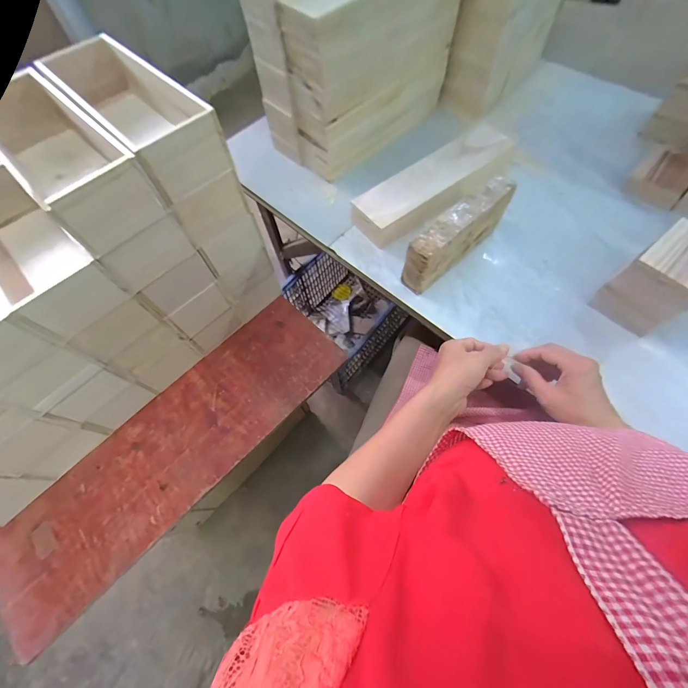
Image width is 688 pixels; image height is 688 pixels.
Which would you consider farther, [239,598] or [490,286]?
[239,598]

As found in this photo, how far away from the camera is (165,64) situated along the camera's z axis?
6.010ft

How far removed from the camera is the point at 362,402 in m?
1.187

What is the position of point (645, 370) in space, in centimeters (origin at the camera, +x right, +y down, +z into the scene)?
(44.3, 3.9, 47.7)

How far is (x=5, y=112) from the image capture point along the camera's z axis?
0.511 meters

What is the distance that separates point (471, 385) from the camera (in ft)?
1.264

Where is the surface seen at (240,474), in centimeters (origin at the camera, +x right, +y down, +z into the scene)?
(-33.3, 42.1, 104.5)

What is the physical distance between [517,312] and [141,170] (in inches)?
23.09

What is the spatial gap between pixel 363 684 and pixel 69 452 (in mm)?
821

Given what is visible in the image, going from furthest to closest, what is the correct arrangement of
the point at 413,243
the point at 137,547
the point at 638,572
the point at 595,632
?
the point at 137,547, the point at 413,243, the point at 638,572, the point at 595,632

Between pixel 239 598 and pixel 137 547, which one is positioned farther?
pixel 239 598

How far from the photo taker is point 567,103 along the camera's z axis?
78.4 cm

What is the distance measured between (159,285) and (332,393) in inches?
28.79

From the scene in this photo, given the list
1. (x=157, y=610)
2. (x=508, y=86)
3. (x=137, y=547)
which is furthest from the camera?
(x=157, y=610)

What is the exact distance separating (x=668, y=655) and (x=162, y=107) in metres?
0.829

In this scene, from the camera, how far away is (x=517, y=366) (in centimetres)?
44.3

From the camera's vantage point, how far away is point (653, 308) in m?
0.447

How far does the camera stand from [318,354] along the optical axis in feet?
2.553

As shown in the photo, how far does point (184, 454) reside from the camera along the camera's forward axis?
27.43 inches

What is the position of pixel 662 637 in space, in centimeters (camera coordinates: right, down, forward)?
(10.5, 9.7, 10.8)

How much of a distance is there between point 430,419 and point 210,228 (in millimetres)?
486

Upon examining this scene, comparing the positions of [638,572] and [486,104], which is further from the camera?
[486,104]

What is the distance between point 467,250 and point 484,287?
2.74 inches
